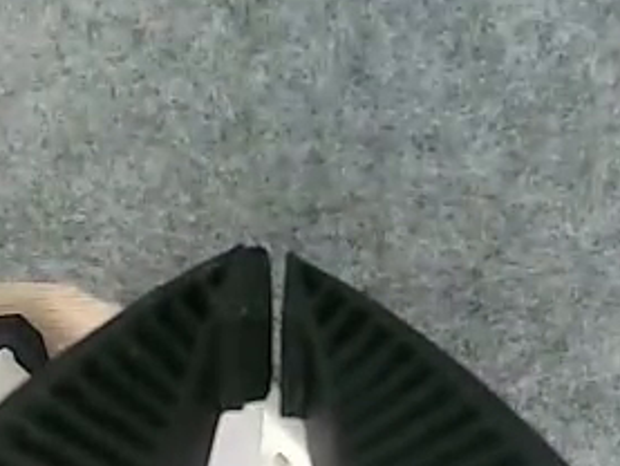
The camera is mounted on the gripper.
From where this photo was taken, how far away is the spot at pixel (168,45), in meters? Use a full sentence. The spot at pixel (168,45) appears at a camera distance of 0.196 metres.
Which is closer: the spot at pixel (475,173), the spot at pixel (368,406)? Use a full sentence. Out of the spot at pixel (475,173) and the spot at pixel (368,406), closest to the camera is the spot at pixel (368,406).
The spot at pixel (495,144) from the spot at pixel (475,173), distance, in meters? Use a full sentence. The Euclidean distance from the spot at pixel (495,144) to the spot at pixel (475,173) measures 0.008 metres.
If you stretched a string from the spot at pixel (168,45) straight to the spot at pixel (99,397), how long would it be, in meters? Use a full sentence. The real-world distance between the spot at pixel (168,45) and the spot at pixel (99,397) is approximately 0.105 metres.
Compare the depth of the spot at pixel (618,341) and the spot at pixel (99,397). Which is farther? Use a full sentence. Of the spot at pixel (618,341) and the spot at pixel (99,397), the more remote from the camera is the spot at pixel (618,341).
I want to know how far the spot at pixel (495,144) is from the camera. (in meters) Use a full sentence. The estimated depth of the spot at pixel (495,144) from the camera is 0.202 metres.
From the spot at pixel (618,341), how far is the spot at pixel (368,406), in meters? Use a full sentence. The 3D distance between the spot at pixel (618,341) and the spot at pixel (368,406) comes to 0.134 metres.
